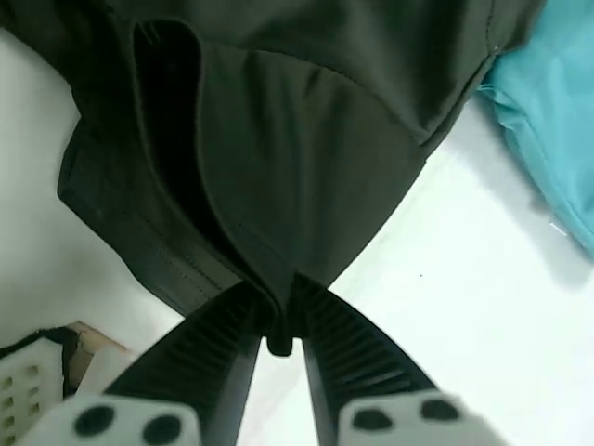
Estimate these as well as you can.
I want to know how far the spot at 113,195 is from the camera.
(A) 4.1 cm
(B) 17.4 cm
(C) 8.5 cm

(B)

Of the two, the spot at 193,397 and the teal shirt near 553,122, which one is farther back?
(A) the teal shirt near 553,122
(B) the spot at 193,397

(A)

